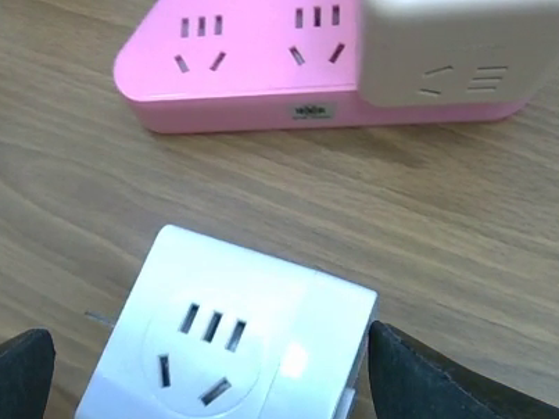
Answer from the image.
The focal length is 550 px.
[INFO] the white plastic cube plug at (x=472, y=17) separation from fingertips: 0.102 m.
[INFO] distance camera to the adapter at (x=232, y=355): 0.139 m.
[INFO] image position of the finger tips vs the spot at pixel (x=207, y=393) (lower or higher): Higher.
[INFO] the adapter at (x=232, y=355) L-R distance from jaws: Right by 0.006 m.
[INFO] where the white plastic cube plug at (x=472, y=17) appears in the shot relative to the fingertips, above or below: Above.
